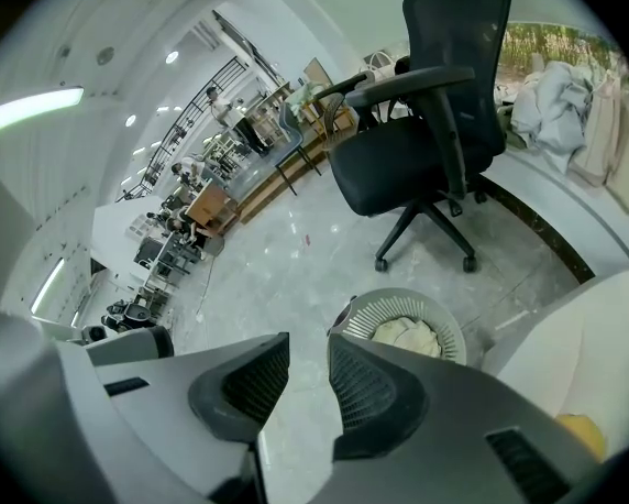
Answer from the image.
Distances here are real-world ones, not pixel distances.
> How far does point 239,276 sit from point 190,264? Roughly is fine.
9 ft
> distance camera point 191,208
Roughly is fine.
7 ft
> Give me the depth of point 229,116. Roughly is fine.
8 ft
> Which one is more in the foreground, point 265,127 or point 239,276?
point 239,276
> Could you check if point 190,264 is closer to the camera than 8 ft? (Y/N)
N
> What's the distance from my viewpoint to point 176,263? Roughly is fine.
11 ft
> Estimate depth: point 207,119. Roughly is fine.
10 ft
> Please estimate how far point 265,127 lies from point 176,263. Roughly is fine.
12 ft
